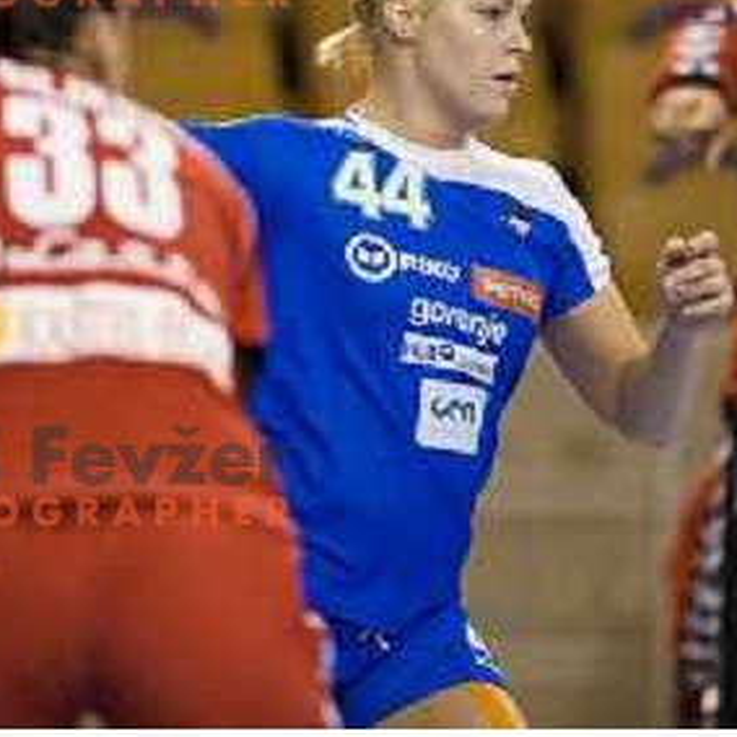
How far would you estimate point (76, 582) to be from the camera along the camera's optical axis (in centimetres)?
836

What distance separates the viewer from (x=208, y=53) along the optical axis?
53.6 feet

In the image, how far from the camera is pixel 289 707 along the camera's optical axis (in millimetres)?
8628

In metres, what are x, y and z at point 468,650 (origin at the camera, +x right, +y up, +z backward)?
(0.13, -0.37, -10.43)

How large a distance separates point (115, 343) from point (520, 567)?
7704 millimetres

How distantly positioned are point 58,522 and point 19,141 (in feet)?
1.50

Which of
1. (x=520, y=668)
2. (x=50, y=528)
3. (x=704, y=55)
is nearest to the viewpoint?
(x=50, y=528)

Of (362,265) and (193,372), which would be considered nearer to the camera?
(193,372)

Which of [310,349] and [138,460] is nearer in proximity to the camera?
[138,460]

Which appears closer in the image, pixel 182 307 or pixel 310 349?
pixel 182 307

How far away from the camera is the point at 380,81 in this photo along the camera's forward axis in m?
10.4

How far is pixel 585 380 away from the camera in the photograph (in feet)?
34.4

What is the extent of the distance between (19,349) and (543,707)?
759cm

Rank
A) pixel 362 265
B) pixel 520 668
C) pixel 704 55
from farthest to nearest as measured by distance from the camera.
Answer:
pixel 520 668 → pixel 704 55 → pixel 362 265

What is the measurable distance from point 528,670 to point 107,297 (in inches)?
298

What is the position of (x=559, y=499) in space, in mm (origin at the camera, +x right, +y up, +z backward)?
(386, -265, -16121)

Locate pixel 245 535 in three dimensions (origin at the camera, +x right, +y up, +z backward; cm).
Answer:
(-13, -18, -854)

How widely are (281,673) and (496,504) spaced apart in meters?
7.58

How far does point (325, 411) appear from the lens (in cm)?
1016

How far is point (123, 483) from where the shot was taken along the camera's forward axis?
8.36m

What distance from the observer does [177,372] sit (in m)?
8.58

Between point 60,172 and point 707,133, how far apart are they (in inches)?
155

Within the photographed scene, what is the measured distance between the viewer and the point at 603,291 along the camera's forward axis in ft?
34.5
